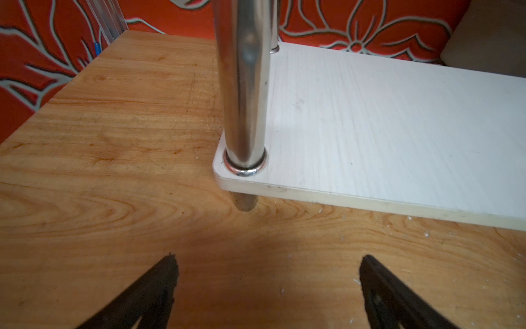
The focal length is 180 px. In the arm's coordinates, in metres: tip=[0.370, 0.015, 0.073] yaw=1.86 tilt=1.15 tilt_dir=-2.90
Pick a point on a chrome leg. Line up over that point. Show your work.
Chrome leg: pixel (242, 17)
Spot straight below the gripper: (258, 281)
Offset right in the picture ≈ -0.016 m
Offset up in the picture ≈ 0.056 m
Picture right, in the arm's axes = (cos(yaw), sin(yaw)) = (cos(1.86), sin(1.86)) = (-0.285, 0.958)
Picture up, in the arm's axes = (-sin(yaw), cos(yaw)) = (-0.958, -0.285)
Move = offset right × picture right + offset up × picture up = -0.016 × (-0.285, 0.958) + 0.056 × (-0.958, -0.285) = (-0.049, -0.031) m
Target = tip + move = (0.370, 0.015) + (-0.049, -0.031) = (0.321, -0.016) m
Distance to move = √((-0.049)² + (-0.031)²) = 0.058 m
Lined up before moving (within 0.02 m)? 0.058 ≥ 0.02, so no
